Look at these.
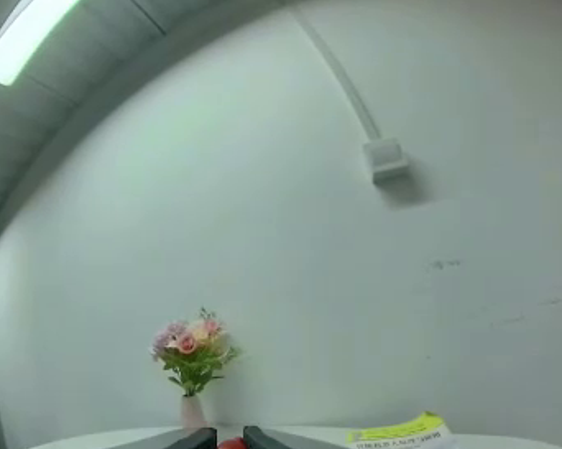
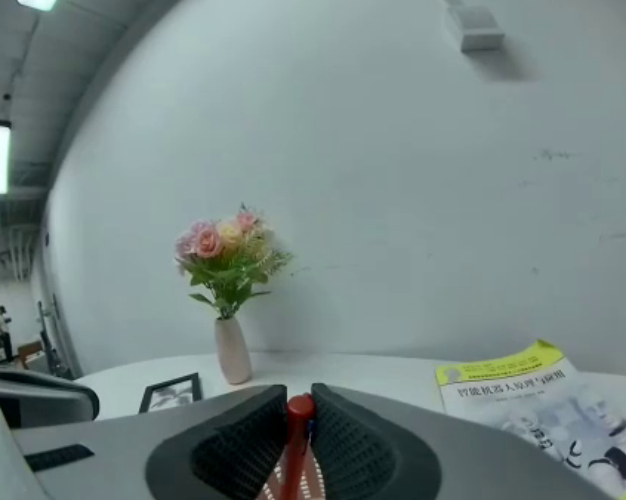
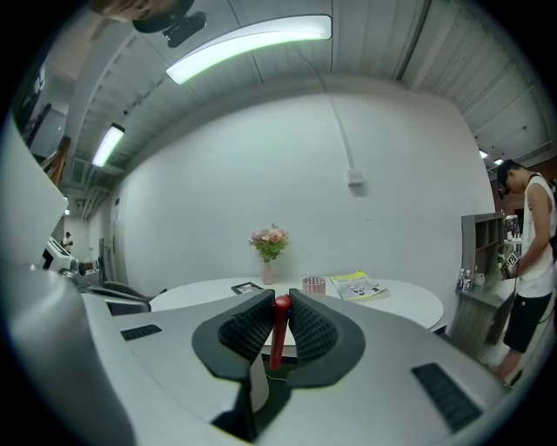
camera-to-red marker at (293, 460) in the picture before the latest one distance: 0.087 meters
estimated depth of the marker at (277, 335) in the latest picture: 0.095 meters
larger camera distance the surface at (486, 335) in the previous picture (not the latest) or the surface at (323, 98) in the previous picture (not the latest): the surface at (323, 98) in the previous picture (not the latest)
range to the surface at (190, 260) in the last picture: 0.981 meters
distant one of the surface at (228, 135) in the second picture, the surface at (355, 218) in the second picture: the surface at (228, 135) in the second picture
